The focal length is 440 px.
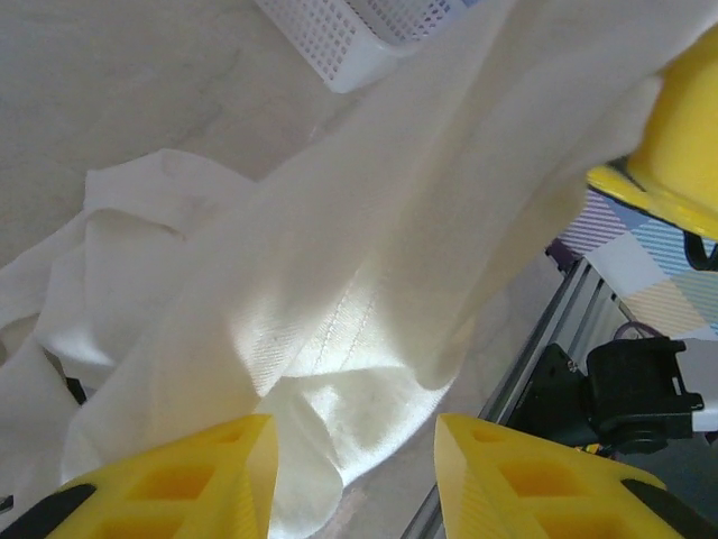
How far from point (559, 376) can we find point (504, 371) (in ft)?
0.236

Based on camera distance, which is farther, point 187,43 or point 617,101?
point 187,43

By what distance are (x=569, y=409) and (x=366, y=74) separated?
0.411m

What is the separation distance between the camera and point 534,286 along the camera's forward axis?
574 mm

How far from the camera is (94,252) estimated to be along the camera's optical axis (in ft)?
0.881

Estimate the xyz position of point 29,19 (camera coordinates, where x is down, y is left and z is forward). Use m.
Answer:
(-0.209, 0.269, 0.364)

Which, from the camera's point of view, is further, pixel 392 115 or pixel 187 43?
pixel 187 43

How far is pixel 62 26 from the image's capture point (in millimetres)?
377

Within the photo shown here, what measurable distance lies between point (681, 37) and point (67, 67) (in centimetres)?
43.8

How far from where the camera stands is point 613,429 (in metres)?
0.365

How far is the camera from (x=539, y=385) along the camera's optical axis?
46.7cm

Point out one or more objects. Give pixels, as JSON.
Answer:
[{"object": "taut sheet", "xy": [370, 258]}]

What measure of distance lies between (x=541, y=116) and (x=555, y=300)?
1.891 feet

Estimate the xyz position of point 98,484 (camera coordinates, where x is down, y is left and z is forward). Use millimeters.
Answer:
(31, 37, 64)

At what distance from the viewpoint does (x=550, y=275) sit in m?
0.607

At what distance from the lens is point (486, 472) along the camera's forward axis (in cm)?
6.6

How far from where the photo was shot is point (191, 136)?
1.302ft

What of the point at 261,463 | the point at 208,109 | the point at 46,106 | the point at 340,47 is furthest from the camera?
the point at 340,47
